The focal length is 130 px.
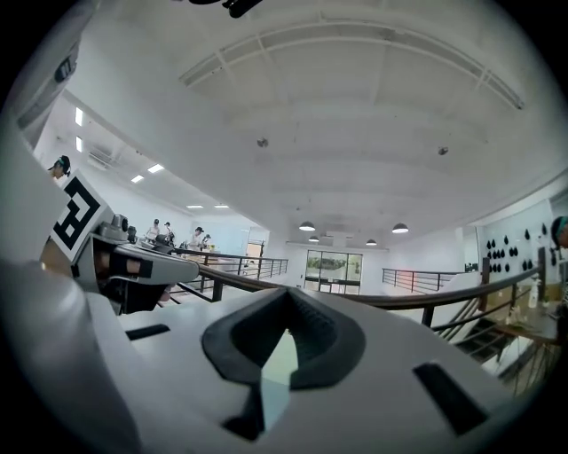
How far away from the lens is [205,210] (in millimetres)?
5955

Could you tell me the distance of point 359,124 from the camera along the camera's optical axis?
2.016m

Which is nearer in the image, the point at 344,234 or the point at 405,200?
the point at 405,200

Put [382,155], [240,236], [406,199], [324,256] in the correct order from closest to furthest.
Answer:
[382,155] → [406,199] → [240,236] → [324,256]

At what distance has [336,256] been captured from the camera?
6690 mm

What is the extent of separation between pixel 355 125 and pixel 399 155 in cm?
140.0

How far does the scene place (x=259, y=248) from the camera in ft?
18.461

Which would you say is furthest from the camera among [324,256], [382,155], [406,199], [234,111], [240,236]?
[324,256]

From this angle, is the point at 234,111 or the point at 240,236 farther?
the point at 240,236

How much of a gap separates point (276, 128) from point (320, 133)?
927 millimetres

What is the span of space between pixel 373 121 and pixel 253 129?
2.414 metres

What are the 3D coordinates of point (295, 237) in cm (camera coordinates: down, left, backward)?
(67.5, -42.9, -701.0)

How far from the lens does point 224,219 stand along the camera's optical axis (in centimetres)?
607.6

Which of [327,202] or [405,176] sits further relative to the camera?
[327,202]

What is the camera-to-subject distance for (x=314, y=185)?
4.257 meters

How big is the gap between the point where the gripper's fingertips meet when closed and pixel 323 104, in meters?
2.780

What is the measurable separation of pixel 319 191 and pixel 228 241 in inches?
169.81

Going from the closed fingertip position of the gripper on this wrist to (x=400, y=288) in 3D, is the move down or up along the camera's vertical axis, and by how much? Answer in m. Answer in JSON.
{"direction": "down", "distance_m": 2.664}

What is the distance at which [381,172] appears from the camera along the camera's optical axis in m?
3.057

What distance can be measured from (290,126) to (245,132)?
1.016 meters

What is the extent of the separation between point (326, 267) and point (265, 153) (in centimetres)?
596.2

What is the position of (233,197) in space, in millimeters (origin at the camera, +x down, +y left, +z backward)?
(-686, 1339, -3208)

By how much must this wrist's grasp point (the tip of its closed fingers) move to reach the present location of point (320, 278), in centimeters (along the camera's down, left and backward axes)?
(279.6, -177.4, -648.5)

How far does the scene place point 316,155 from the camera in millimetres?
3065

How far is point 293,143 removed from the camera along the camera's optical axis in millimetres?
2782

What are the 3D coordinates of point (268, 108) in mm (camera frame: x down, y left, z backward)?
(-2122, 338, -1985)

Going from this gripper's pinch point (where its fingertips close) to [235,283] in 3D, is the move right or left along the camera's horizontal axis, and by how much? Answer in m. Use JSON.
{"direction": "left", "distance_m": 0.325}
